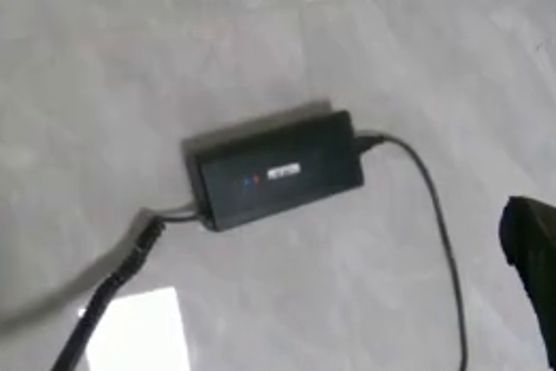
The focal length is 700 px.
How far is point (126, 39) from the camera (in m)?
0.824
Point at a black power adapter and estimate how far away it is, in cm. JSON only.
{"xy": [265, 171], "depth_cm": 83.3}
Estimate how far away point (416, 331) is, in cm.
100.1
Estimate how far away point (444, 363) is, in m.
1.030
